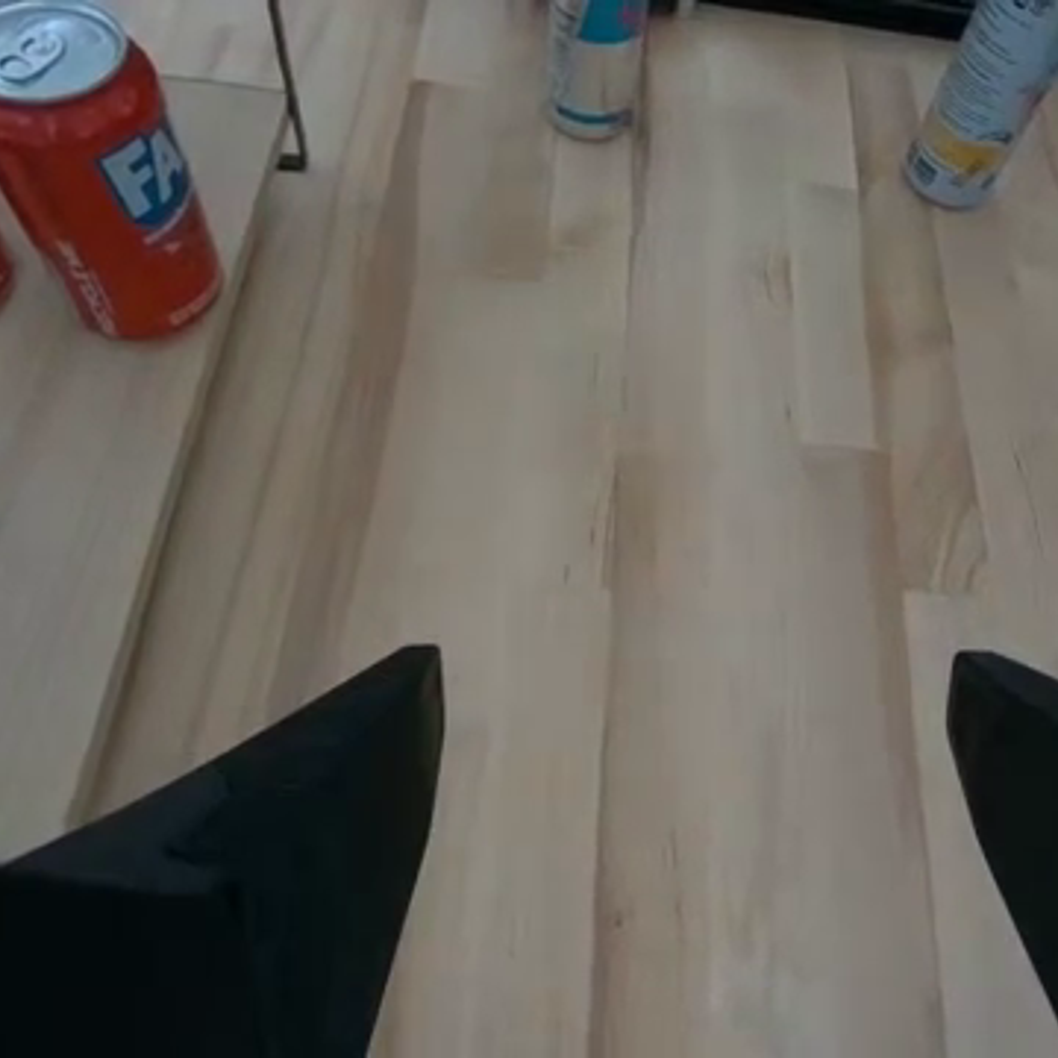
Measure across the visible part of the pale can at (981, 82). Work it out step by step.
Actual size ≈ 5.2 cm
Endpoints: (950, 66), (1033, 111)
Apparent size = √((1033 − 950)² + (111 − 66)²) = 94 px
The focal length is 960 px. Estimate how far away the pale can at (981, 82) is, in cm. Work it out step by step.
Distance = focal length × actual size / apparent size = 960 × 5.2 / 94 = 53.1 cm
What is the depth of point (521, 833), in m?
0.38
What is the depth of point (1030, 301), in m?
0.56
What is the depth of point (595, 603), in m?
0.43
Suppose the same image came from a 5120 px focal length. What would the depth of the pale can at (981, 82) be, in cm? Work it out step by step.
Distance = focal length × actual size / apparent size = 5120 × 5.2 / 94 = 283.2 cm
